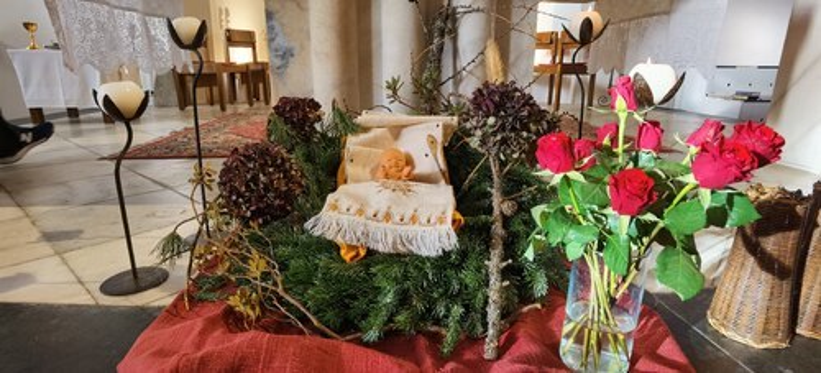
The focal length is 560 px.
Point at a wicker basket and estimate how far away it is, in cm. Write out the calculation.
Position in the image: (762, 275)
Opposite edges: (744, 342), (784, 191)
Apparent size = sqrt((784 - 744)^2 + (342 - 191)^2) = 156 px
Actual size ≈ 34.6 cm
Depth = focal length * actual size / apparent size = 560 * 34.6 / 156 = 124.2 cm
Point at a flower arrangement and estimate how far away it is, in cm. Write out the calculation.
Position in the image: (260, 183)
Opposite edges: (222, 199), (298, 166)
Apparent size = sqrt((298 - 222)^2 + (199 - 166)^2) = 83 px
Actual size ≈ 18.6 cm
Depth = focal length * actual size / apparent size = 560 * 18.6 / 83 = 125.5 cm
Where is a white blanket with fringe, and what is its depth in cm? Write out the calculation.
Position in the image: (389, 217)
Opposite edges: (312, 217), (450, 219)
Apparent size = sqrt((450 - 312)^2 + (219 - 217)^2) = 138 px
Actual size ≈ 30.0 cm
Depth = focal length * actual size / apparent size = 560 * 30.0 / 138 = 121.7 cm
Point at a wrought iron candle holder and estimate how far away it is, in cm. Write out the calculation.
Position in the image: (192, 43)
Opposite edges: (186, 17), (207, 235)
Apparent size = sqrt((207 - 186)^2 + (235 - 17)^2) = 219 px
Actual size ≈ 63.9 cm
Depth = focal length * actual size / apparent size = 560 * 63.9 / 219 = 163.4 cm
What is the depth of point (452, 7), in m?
2.172
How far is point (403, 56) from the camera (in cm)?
218.6
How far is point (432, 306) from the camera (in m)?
1.199
